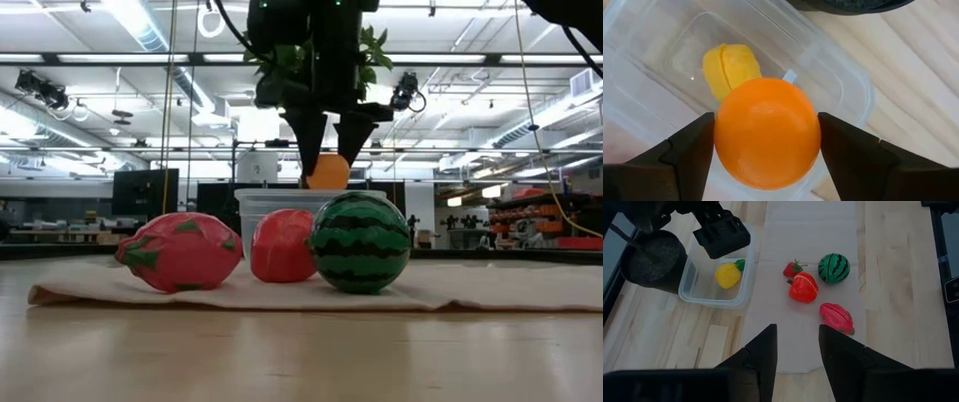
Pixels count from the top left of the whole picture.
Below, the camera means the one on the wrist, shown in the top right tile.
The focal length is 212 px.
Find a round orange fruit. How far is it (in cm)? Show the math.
Position in the image: (766, 131)
Opposite edges: (714, 134), (820, 134)
Span in the image = 820 - 714 = 106 px
Real span: about 4.7 cm
Depth = focal length * real span / span in the image = 212 * 4.7 / 106 = 9.4 cm
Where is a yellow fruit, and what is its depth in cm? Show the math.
Position in the image: (730, 69)
Opposite edges: (706, 81), (752, 53)
Span in the image = sqrt((752 - 706)^2 + (81 - 53)^2) = 54 px
Real span: about 4.7 cm
Depth = focal length * real span / span in the image = 212 * 4.7 / 54 = 18.5 cm
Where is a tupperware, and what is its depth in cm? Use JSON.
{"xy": [609, 63], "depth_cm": 20.5}
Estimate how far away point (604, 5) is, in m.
0.199
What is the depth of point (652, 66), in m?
0.210
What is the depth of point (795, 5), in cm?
21.7
